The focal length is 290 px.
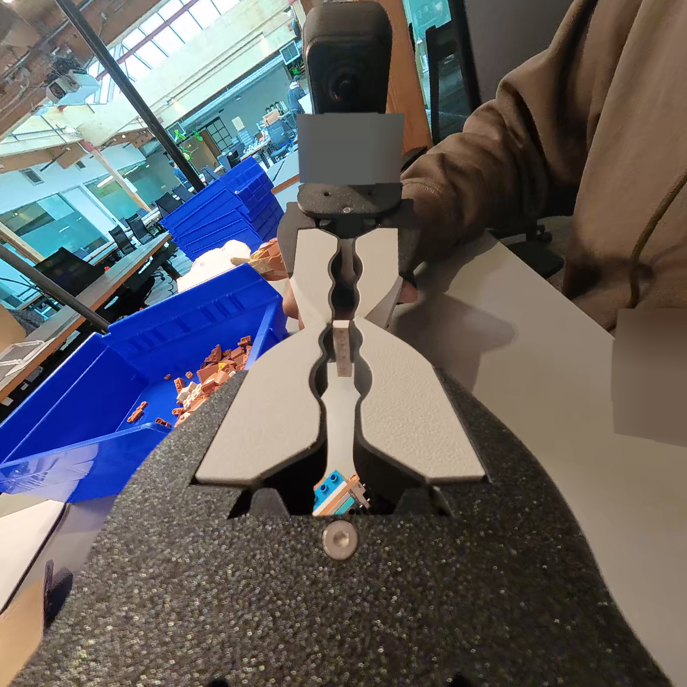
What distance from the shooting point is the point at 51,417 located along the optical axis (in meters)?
0.34

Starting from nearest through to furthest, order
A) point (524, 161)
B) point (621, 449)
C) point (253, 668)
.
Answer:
point (253, 668) → point (621, 449) → point (524, 161)

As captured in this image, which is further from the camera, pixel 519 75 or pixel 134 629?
pixel 519 75

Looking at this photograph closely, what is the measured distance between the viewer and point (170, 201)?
4.27 m

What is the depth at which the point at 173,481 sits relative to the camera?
6.3 cm

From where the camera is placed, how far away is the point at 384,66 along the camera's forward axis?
14.7 cm

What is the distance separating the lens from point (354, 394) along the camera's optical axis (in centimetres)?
26.3

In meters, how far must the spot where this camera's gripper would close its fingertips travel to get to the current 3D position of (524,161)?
0.32

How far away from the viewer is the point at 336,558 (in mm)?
49

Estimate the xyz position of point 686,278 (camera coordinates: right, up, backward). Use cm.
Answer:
(21.2, 4.0, -17.9)

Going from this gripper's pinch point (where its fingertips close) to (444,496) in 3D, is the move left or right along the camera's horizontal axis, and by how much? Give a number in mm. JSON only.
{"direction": "right", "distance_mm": 22}

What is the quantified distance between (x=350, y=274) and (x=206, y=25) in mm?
6980

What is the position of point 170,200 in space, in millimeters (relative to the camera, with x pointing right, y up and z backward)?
(-2566, 2110, -4266)

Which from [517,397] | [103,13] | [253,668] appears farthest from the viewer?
[103,13]

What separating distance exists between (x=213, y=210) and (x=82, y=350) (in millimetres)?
566

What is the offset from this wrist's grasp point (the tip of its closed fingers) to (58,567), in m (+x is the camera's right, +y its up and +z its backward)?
(-0.269, -0.222, -0.129)

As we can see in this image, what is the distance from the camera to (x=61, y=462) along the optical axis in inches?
8.91

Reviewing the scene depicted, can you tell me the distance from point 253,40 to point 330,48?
6.83m

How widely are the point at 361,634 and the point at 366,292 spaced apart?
0.14 m

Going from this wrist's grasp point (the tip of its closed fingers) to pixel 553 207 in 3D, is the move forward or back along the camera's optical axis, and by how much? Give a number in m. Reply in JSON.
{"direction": "forward", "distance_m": 0.210}

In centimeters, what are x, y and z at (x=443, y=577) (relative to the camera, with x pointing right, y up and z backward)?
(1.6, -3.7, -4.5)

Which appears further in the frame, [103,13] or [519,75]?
[103,13]

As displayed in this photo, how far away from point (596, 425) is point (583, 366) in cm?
4.3

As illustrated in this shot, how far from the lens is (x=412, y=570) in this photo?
46 mm

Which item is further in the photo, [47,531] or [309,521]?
[47,531]

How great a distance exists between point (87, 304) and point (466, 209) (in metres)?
2.33

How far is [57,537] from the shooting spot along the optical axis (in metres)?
0.30
